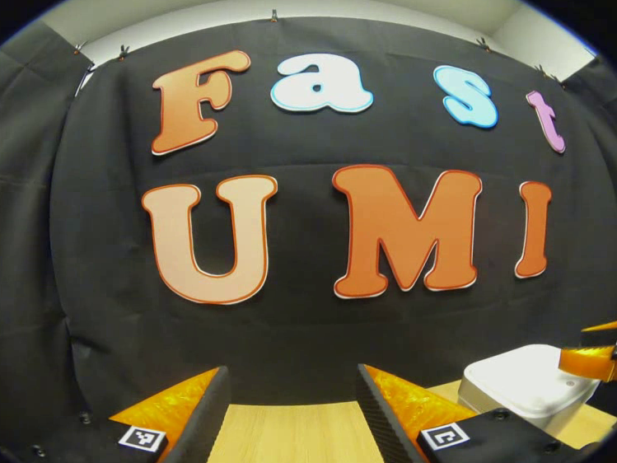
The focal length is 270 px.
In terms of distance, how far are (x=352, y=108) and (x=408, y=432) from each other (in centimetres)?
68.4

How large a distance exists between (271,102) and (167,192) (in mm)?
352

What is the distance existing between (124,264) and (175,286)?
0.159 meters

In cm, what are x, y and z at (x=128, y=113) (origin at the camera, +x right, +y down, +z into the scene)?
(-51.9, -42.0, 57.0)

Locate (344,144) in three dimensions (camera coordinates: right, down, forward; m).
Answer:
(0.086, -0.231, 0.579)

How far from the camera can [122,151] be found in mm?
563

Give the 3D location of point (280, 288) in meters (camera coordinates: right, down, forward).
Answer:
(-0.062, 0.144, 0.564)

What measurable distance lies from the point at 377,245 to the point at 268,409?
633mm

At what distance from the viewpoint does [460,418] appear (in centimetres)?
6.3

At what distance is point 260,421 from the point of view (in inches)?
21.40

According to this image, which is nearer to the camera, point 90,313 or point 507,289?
point 90,313

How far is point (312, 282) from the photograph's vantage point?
0.571m

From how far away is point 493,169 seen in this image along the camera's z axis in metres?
0.590

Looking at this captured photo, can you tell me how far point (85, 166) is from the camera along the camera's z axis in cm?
47.3

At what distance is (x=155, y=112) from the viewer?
22.47 inches

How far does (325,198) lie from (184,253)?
1.136 feet

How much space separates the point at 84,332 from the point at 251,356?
1.461ft

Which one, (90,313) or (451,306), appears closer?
(90,313)

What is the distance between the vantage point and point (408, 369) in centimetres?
61.4

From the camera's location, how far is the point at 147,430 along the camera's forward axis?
5.3 cm
